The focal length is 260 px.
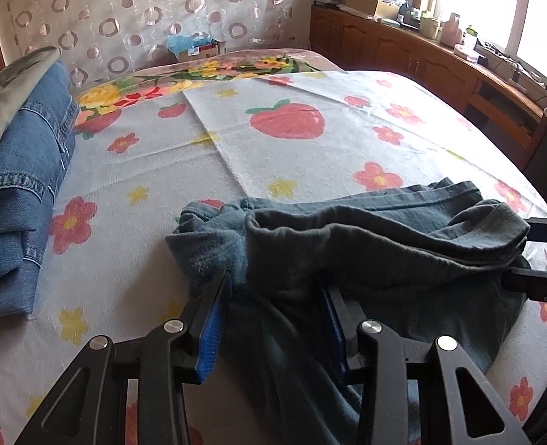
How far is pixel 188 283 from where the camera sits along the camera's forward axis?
0.141 m

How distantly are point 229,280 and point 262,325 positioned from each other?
26 mm

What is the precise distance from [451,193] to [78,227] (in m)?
0.301

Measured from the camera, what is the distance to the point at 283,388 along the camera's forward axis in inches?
3.83

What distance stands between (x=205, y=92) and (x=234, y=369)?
0.985 feet

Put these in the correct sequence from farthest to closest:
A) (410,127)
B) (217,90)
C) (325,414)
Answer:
(217,90), (410,127), (325,414)

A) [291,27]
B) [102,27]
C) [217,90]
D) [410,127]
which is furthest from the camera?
[291,27]

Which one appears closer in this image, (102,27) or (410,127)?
(410,127)

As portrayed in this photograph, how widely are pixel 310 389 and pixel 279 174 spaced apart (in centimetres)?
15.1

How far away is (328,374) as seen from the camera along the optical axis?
0.328ft

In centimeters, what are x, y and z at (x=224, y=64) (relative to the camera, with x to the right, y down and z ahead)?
(-23.4, -74.6, 105.7)

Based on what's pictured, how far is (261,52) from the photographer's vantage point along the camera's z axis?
1191 mm

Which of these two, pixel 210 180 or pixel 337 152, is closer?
pixel 210 180

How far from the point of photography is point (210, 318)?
84 mm

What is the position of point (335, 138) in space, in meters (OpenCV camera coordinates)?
(0.059, -0.079, 0.233)

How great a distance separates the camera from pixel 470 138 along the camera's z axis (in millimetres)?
267

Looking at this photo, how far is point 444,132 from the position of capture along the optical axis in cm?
26.5

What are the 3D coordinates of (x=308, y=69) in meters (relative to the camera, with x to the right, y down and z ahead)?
(0.163, -0.706, 1.051)

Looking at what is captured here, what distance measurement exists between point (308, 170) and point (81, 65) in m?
2.044

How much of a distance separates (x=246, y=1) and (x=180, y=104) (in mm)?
1857

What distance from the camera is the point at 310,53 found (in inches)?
48.83

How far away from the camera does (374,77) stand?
356 mm
